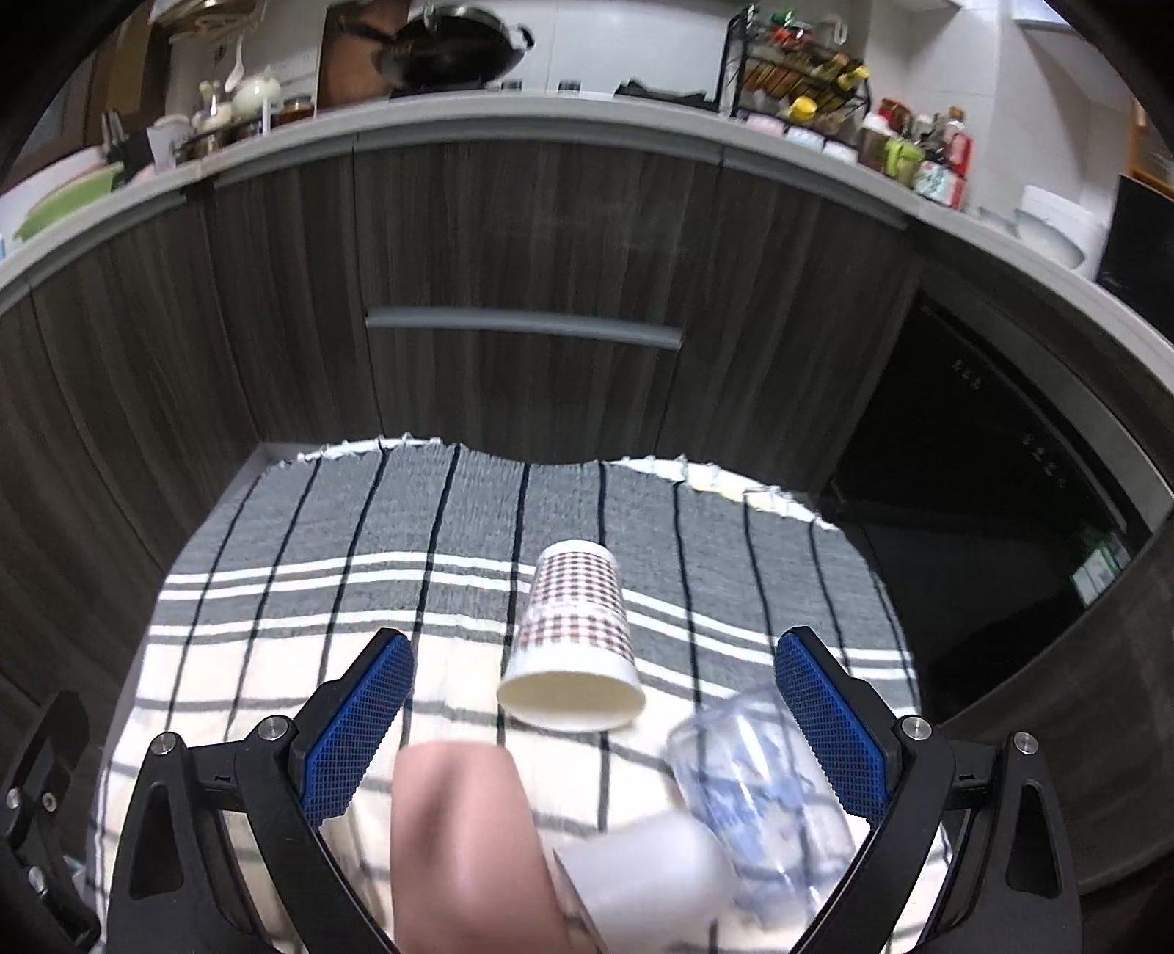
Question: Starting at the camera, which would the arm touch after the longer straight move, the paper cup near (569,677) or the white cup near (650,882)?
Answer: the paper cup

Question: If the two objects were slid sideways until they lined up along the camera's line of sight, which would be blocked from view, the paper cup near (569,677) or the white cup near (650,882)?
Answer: the paper cup

